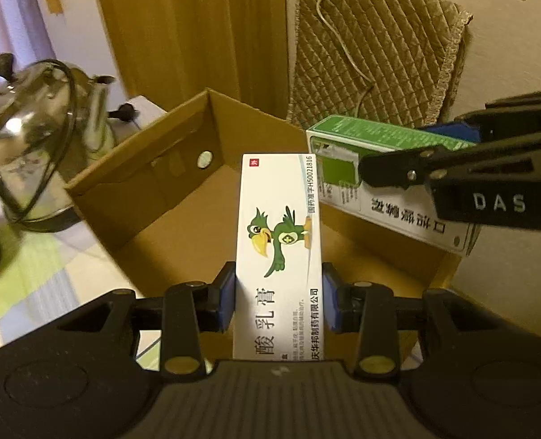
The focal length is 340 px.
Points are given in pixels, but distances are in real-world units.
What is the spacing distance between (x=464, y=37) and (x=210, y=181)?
1.886 feet

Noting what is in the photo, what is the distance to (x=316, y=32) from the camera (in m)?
0.70

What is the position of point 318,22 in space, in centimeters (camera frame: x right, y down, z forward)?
(11.0, -46.0, 68.2)

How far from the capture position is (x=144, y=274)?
1.240ft

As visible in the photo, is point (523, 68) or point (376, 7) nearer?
point (523, 68)

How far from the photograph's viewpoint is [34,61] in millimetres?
989

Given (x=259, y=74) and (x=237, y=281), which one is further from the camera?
(x=259, y=74)

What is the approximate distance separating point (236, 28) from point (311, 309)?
777 millimetres

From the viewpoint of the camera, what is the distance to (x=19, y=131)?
0.32m

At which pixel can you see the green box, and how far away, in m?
(358,144), 0.159 m

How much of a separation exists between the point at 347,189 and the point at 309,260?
6.0 cm

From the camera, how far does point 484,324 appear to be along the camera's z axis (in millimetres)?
75

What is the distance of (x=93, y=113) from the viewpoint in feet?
1.17

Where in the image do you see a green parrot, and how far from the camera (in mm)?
(278, 243), 141 mm

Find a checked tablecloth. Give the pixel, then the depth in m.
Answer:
(32, 261), 0.394 m

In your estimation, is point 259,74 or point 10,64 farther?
point 259,74

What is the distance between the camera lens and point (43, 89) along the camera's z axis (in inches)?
12.60

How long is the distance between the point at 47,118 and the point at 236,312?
0.37 meters

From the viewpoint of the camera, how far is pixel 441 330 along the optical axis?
7.1cm

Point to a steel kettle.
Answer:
(32, 140)

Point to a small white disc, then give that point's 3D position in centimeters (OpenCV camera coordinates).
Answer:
[205, 159], at (-9.0, -8.2, 44.9)

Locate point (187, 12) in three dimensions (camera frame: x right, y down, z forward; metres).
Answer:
(-0.182, -0.435, 0.599)

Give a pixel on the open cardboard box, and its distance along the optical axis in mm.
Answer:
(161, 176), 394 mm
